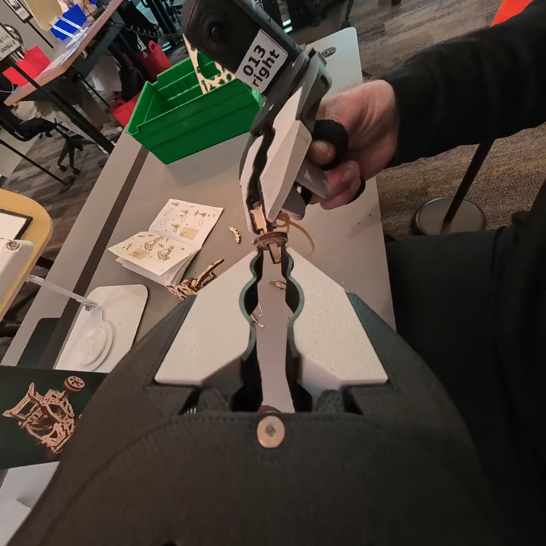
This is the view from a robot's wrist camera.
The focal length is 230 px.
<question>What's the camera's distance to the surface at [459, 323]? (in inches)</question>
<answer>9.5 inches</answer>
<question>What's the camera's distance to the surface at [46, 481]? (in inches)</question>
<answer>12.9 inches</answer>
<question>What's the camera's distance to the surface at [525, 41]? (in inches)</question>
<answer>7.5 inches</answer>
<question>What's the camera's distance to the surface at [150, 194]? (in inches)</question>
<answer>21.7 inches</answer>
<question>What's the camera's distance to the surface at [85, 394]? (in inches)</question>
<answer>11.1 inches</answer>
